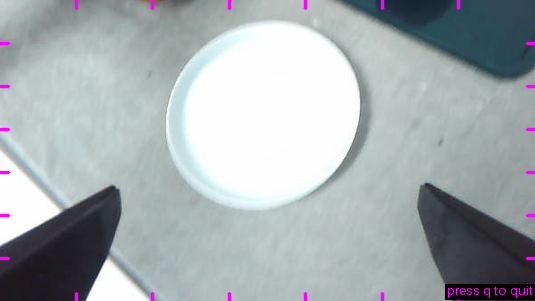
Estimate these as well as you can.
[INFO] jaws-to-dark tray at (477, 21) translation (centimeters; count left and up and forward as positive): (-19.5, +0.4, +27.7)
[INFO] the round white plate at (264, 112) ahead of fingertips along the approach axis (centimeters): 25.8
